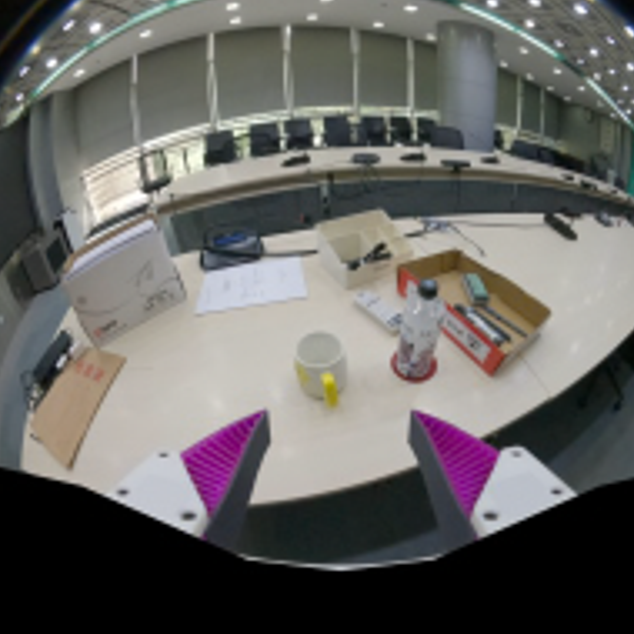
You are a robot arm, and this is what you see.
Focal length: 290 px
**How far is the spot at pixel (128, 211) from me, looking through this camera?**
401.8 cm

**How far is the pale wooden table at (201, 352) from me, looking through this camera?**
60.5 cm

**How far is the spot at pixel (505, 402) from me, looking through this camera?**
44.1 cm

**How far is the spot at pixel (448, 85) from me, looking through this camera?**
309.9 cm

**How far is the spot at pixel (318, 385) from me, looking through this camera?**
47.4 cm

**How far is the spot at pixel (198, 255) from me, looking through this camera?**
95.2 cm

